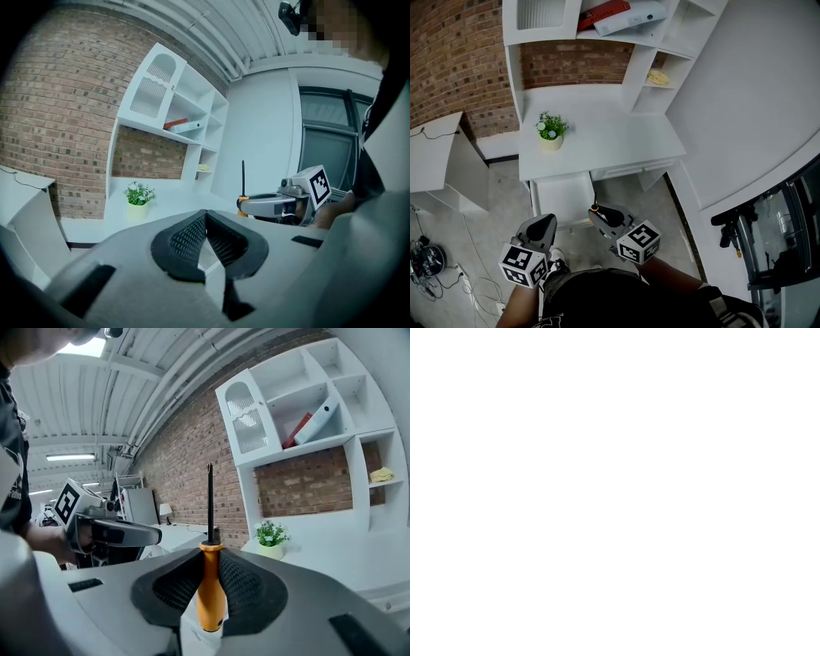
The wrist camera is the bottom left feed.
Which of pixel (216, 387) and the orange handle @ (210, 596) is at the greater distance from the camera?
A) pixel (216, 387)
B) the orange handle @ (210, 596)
A
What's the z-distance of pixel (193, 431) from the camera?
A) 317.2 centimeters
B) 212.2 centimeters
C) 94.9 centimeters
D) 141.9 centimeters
D
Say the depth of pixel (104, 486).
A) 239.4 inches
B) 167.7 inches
B
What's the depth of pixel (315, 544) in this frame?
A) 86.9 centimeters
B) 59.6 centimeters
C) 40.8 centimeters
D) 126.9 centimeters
C
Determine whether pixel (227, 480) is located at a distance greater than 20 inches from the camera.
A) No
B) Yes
B
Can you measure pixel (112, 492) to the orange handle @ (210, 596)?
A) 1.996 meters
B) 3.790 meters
B
